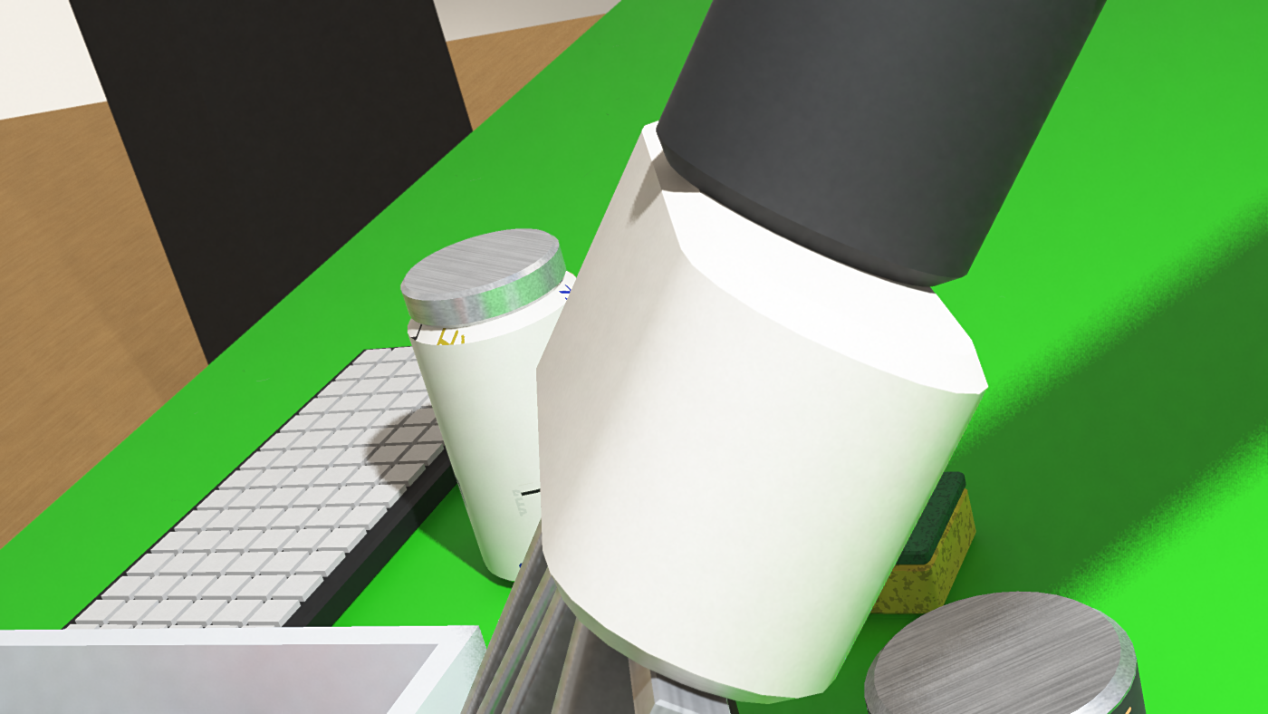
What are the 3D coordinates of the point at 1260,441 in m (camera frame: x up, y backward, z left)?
(-0.033, -0.715, -0.247)

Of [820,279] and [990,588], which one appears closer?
[820,279]

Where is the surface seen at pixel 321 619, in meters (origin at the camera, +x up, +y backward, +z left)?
(-0.110, -0.762, 0.131)

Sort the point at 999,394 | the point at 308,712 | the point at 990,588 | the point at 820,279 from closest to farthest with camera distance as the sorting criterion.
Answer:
the point at 820,279 < the point at 308,712 < the point at 990,588 < the point at 999,394

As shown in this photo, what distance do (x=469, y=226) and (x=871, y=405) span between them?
1.03 m

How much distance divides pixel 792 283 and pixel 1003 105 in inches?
1.70

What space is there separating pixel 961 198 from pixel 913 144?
0.01 metres

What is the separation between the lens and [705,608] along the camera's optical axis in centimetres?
21.9

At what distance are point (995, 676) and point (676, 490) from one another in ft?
1.21

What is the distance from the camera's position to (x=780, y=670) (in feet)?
0.73

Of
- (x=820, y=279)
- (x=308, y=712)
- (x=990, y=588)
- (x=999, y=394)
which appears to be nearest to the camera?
(x=820, y=279)

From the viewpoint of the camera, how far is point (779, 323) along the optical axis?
0.690 feet

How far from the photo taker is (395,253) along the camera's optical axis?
1214 millimetres

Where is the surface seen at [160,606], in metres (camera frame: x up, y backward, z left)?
(-0.109, -0.791, 0.206)

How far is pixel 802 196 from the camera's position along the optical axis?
0.24 metres

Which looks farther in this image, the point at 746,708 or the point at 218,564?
the point at 218,564

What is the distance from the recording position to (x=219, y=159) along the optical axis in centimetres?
220.5

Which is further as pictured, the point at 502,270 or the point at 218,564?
the point at 218,564

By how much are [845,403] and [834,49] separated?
0.163 ft

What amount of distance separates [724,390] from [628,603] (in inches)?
1.16

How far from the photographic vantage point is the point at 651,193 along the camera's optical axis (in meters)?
0.26

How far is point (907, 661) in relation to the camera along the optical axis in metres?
0.58

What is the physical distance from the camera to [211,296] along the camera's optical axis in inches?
90.80
